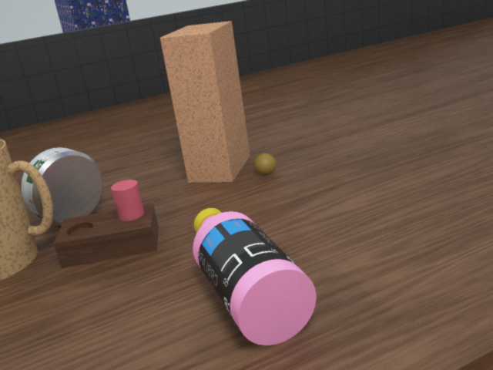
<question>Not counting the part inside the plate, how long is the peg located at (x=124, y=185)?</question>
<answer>3.3 centimeters.</answer>
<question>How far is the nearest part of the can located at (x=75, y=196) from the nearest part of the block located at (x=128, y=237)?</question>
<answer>3.1 centimeters.</answer>
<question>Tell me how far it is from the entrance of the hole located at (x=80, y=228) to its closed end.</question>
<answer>0.6 centimeters.</answer>
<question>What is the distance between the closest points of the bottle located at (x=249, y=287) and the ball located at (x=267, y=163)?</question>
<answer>15.6 centimeters.</answer>
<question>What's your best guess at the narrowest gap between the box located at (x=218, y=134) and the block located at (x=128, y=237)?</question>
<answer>11.2 centimeters.</answer>
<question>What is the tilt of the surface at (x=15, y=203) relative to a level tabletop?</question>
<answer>88°.</answer>
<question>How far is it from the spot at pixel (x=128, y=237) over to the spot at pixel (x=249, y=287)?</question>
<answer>19.6 centimeters.</answer>
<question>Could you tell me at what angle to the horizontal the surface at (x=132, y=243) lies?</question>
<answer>90°.</answer>
